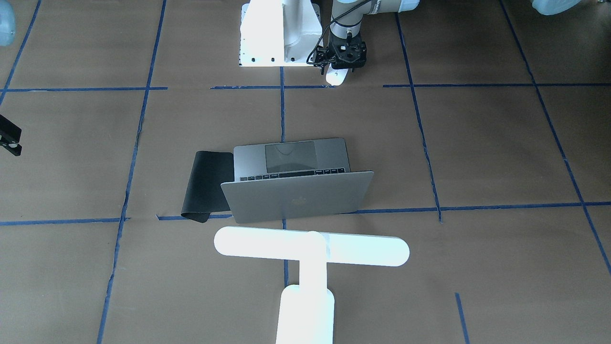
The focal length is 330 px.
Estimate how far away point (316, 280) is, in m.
0.435
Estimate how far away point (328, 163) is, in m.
0.886
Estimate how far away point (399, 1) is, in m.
0.732
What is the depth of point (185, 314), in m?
0.731
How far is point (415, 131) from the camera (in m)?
0.958
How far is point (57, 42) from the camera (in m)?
1.026
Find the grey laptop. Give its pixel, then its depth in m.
(273, 182), 0.650 m
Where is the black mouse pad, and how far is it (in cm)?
(205, 195), 83.9 cm
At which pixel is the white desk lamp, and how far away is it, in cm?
(306, 313), 42.3 cm
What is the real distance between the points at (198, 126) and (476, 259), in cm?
80.7
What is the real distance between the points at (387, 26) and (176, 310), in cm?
105.8
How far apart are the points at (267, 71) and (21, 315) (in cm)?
85.5
